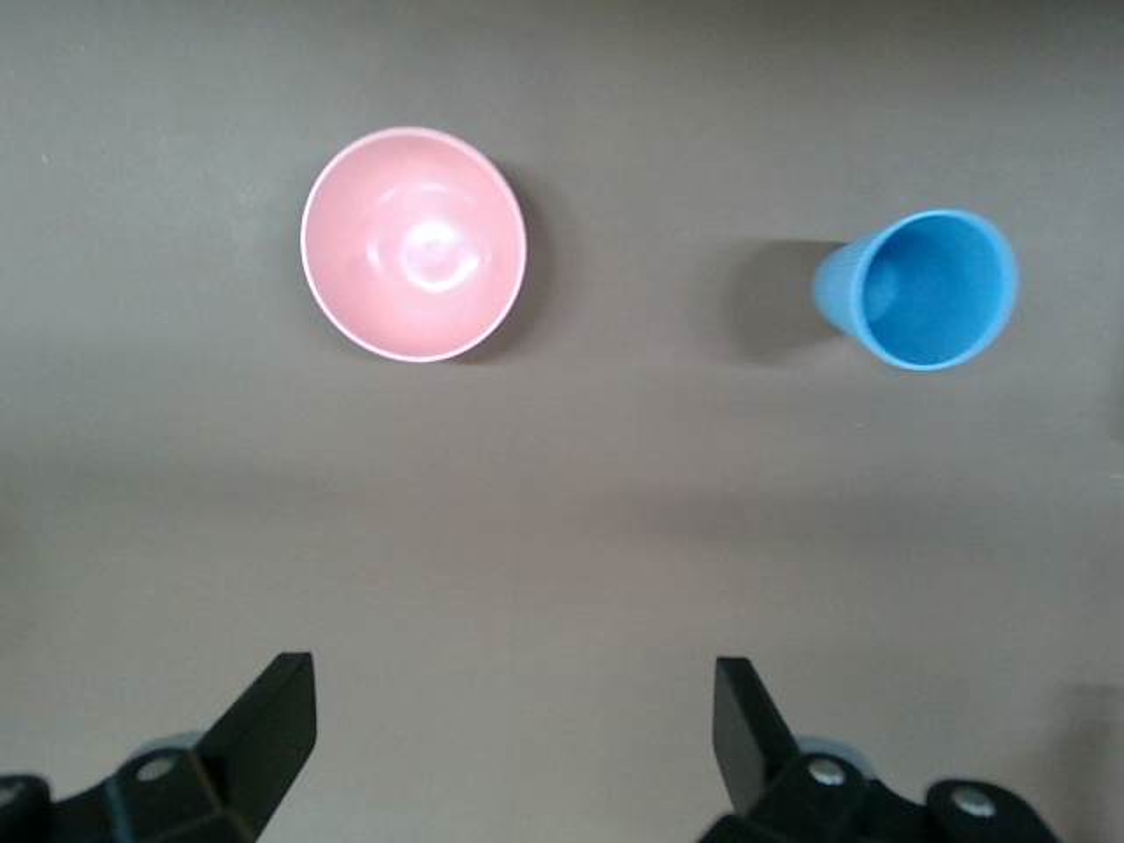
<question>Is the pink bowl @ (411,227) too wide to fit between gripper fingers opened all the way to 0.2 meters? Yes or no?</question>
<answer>No</answer>
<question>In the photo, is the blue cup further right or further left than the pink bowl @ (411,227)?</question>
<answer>right</answer>
